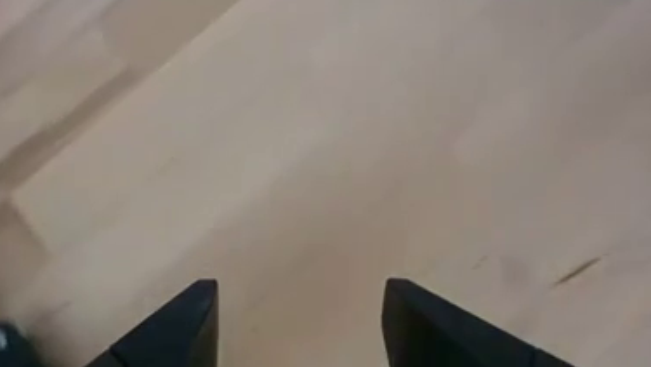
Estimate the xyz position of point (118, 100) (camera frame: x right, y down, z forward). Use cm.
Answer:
(-12.3, -5.0, 32.2)

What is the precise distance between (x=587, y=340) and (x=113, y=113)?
0.972 feet

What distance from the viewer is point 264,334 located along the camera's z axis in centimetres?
31.6

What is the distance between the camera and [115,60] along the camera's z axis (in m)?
0.324

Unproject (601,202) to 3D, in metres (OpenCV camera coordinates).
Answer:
(0.149, 0.011, 0.331)

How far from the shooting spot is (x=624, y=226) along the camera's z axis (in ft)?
1.084

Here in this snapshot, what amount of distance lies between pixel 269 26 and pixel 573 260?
21.4 centimetres

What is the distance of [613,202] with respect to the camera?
33.1 centimetres

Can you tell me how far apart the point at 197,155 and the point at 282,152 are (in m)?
0.049

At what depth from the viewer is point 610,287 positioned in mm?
327

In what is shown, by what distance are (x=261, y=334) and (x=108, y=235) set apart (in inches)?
4.19

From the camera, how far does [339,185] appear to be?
0.324 m

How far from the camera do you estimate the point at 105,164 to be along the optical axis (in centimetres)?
31.9

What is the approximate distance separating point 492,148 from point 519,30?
0.224 ft

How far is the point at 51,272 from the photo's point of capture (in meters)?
0.312

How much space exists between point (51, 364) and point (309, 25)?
25.0cm

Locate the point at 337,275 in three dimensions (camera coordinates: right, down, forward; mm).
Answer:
(6, 52, 320)

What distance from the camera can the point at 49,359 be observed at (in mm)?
307
